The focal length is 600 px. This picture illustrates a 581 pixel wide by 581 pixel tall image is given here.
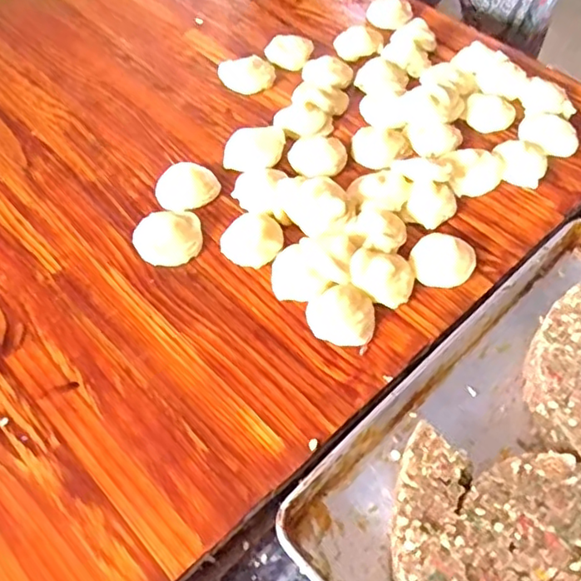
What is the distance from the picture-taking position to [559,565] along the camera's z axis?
1.812 feet

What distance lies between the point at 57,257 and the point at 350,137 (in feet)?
1.523

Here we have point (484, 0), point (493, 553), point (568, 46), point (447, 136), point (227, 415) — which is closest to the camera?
point (493, 553)

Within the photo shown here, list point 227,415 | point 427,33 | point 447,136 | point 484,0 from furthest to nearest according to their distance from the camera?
point 484,0
point 427,33
point 447,136
point 227,415

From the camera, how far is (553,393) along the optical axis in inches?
25.79

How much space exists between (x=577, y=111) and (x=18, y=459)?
37.23 inches

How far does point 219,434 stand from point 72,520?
0.165 metres

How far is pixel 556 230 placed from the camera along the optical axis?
80.8 centimetres

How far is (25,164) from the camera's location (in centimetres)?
89.2

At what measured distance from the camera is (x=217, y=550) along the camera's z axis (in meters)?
0.598

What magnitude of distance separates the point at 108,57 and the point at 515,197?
723 mm

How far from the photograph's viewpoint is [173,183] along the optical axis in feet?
2.773

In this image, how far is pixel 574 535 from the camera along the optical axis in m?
0.567

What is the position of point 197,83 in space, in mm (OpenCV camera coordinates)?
(-162, -360, 1045)

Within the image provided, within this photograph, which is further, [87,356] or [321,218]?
[321,218]

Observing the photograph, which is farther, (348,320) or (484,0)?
(484,0)

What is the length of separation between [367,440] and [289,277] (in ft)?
0.732

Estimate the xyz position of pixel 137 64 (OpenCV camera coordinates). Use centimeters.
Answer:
(-27.0, -40.0, 106.1)

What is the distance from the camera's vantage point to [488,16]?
1378 mm

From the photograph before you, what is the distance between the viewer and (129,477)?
61.8 centimetres

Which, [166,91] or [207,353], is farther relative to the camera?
[166,91]

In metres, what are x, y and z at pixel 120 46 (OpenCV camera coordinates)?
(-0.297, -0.426, 1.047)

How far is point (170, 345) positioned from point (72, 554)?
23.7cm
